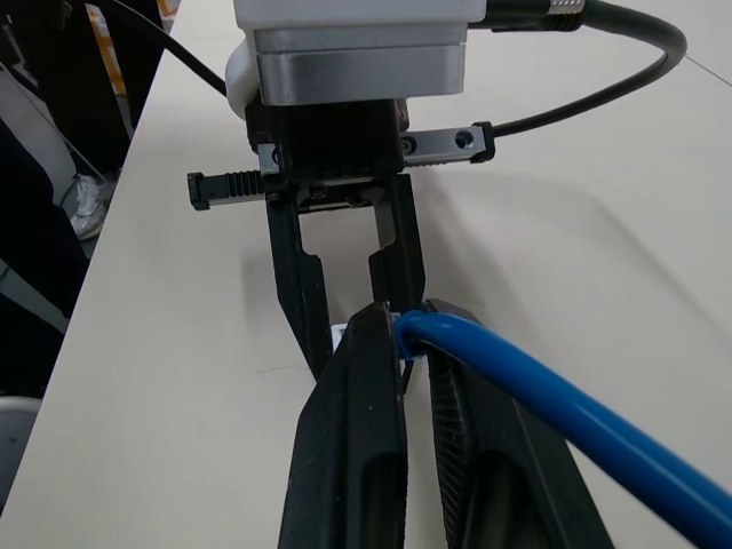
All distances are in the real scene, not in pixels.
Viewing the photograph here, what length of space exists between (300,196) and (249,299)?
7.8 centimetres

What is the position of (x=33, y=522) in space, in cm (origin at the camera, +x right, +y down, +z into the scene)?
(-11.3, 8.5, 15.5)

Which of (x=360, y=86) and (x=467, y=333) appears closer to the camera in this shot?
(x=467, y=333)

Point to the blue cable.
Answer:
(549,402)

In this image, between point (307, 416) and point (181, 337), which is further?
point (181, 337)

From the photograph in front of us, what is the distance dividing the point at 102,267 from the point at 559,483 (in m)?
0.23

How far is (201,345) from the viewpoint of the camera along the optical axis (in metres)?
0.20

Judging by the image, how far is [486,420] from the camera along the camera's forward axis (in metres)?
0.06

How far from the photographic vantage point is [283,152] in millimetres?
135

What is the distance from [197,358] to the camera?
0.630 ft

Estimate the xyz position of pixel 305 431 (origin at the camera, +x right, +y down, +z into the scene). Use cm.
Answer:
(-0.8, 2.3, 6.6)

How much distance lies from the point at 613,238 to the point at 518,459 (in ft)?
0.70

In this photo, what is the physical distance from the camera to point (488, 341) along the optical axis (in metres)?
0.07

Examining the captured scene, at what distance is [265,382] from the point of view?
184mm

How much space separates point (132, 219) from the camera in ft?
0.81

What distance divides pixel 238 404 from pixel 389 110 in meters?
0.12

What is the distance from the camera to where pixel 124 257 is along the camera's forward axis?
22.8 centimetres

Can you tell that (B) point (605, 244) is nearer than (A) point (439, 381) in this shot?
No
